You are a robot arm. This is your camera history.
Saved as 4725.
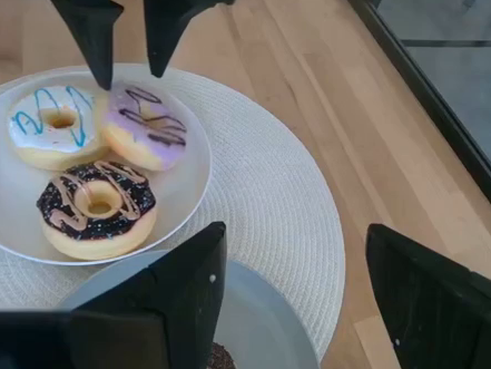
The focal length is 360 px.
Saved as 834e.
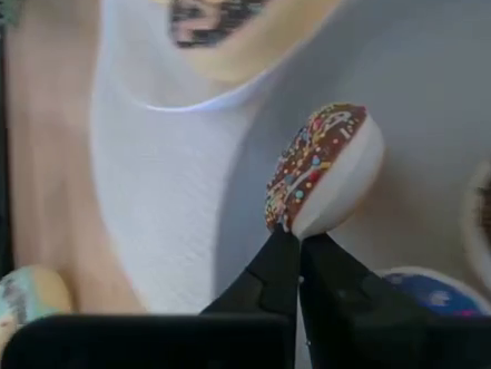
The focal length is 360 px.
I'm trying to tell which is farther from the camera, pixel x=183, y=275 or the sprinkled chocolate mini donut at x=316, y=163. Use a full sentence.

Of pixel x=183, y=275 and the sprinkled chocolate mini donut at x=316, y=163, the more distant from the viewpoint is pixel x=183, y=275.

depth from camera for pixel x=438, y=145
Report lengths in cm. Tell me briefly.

Along the camera's viewing axis, pixel x=438, y=145 is 11.4cm out.

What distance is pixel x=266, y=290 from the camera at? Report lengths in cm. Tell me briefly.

The range from the camera to pixel x=266, y=290 is 6.5cm.

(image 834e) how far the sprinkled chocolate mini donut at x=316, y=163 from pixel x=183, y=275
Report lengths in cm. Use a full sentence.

The real-world distance between the sprinkled chocolate mini donut at x=316, y=163 and pixel x=183, y=275 is approximately 10.8cm.

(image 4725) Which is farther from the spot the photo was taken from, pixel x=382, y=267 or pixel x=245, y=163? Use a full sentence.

Between pixel x=382, y=267 and pixel x=245, y=163, the object deeper in the scene is pixel x=245, y=163.

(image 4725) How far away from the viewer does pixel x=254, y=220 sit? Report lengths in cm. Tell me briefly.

The distance from the camera to pixel x=254, y=220 is 33.2cm.

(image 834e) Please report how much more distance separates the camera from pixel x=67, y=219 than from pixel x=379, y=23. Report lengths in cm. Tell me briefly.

The depth of pixel x=67, y=219 exceeds that of pixel x=379, y=23 by 14.1cm.

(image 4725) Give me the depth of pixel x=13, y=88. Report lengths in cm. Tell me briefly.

Pixel x=13, y=88 appears at a camera distance of 32.3cm.

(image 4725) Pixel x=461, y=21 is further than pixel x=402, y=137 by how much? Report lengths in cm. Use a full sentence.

Taking pixel x=402, y=137 as the reference, pixel x=461, y=21 is farther away by 229.2cm.

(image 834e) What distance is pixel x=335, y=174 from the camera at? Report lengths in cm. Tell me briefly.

The z-distance from the camera to pixel x=335, y=174 is 9.2cm.

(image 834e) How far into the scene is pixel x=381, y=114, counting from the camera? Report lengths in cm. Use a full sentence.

From where the picture was taken, pixel x=381, y=114 is about 12.6cm away.

